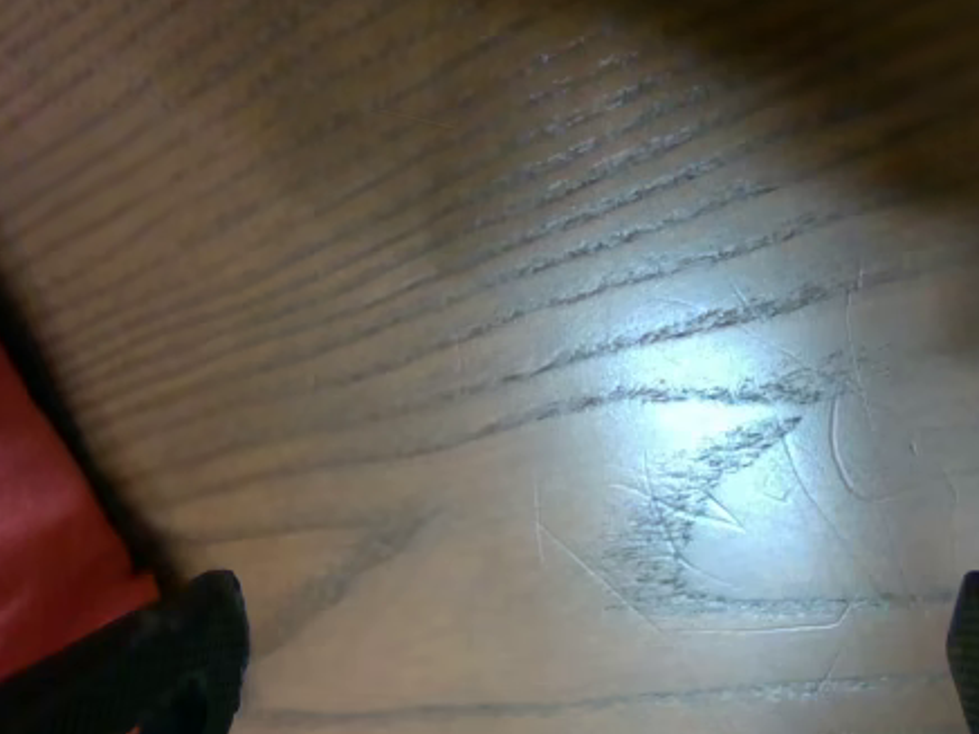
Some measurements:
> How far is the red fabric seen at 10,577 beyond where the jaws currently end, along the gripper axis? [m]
About 0.050 metres.
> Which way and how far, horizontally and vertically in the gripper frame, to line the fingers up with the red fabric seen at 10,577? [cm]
Left: 12.7 centimetres, down: 3.6 centimetres.
